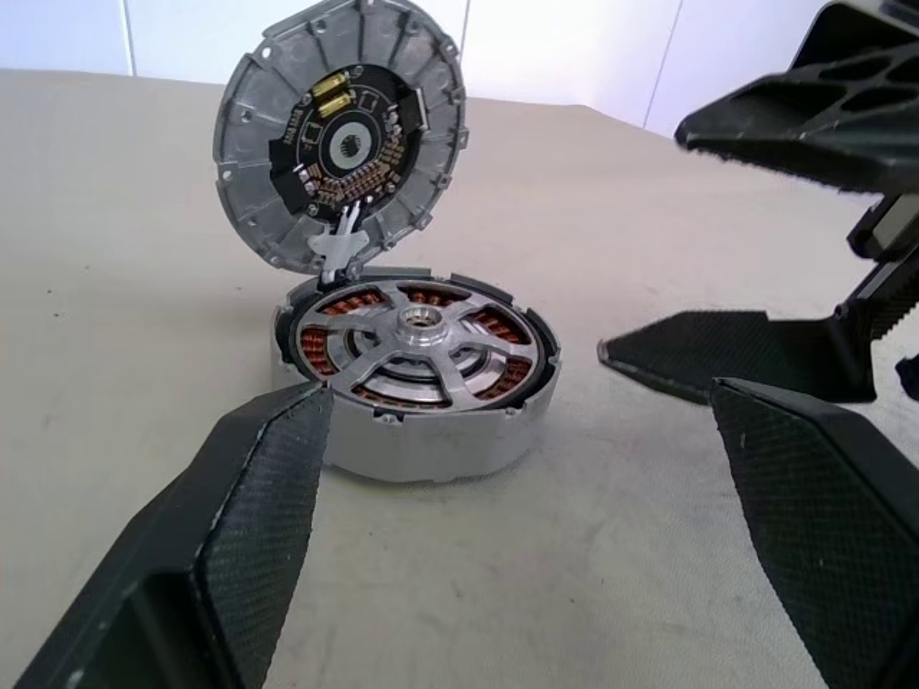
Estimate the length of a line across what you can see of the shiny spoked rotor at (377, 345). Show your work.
True size ~ 7.2 cm
Edges: (290, 345), (539, 345)
Size in the image = 539 - 290 = 249 px
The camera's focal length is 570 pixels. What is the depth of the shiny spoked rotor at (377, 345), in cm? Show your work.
Depth = focal length * true size / size in the image = 570 * 7.2 / 249 = 16.5 cm
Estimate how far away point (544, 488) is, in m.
0.162
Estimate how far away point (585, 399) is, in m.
0.186
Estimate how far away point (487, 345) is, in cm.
16.8
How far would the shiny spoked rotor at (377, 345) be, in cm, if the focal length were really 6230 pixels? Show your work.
Depth = focal length * true size / size in the image = 6230 * 7.2 / 249 = 180.1 cm
